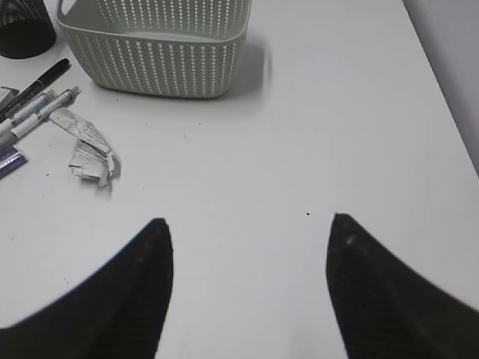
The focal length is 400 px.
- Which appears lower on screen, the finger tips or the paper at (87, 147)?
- In the image, the finger tips appear lower than the paper at (87, 147).
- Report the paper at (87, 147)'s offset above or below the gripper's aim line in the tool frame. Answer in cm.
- It's 8.3 centimetres down in the gripper's frame.
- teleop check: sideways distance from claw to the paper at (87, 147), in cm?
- Should be 16.7 centimetres left.
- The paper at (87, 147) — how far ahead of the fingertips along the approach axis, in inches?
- I'd say 11.4 inches.
